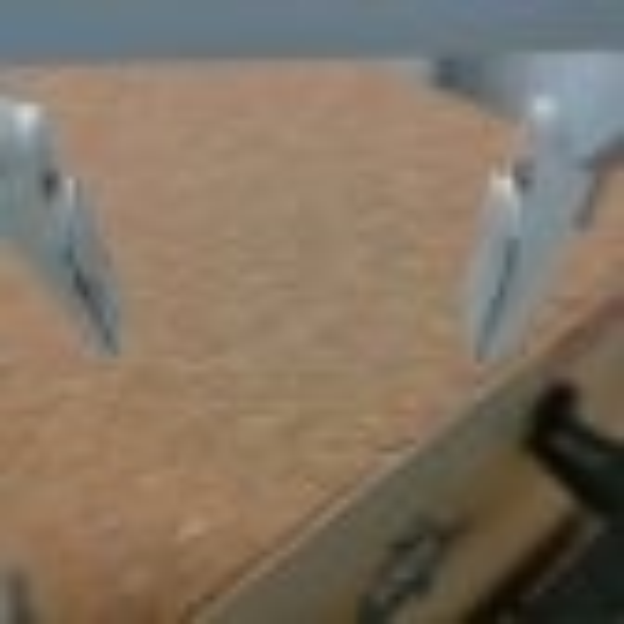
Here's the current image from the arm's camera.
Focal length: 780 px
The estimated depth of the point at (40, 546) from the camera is 0.26 meters.
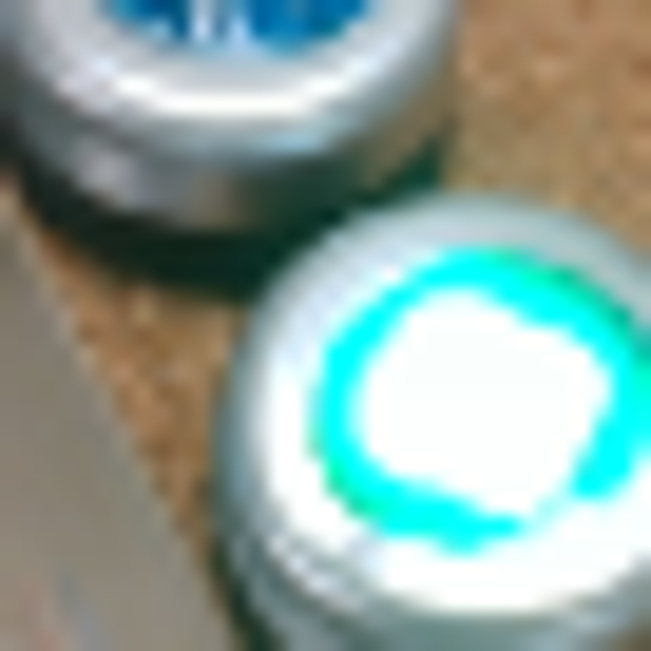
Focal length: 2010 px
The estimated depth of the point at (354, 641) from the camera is 0.24 meters.
